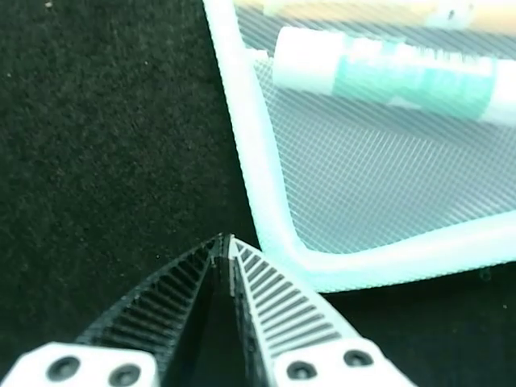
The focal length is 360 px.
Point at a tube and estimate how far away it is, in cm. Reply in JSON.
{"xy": [387, 72], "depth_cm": 14.7}
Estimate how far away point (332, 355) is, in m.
0.08
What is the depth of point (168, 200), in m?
0.16
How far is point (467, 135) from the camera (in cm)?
14.9
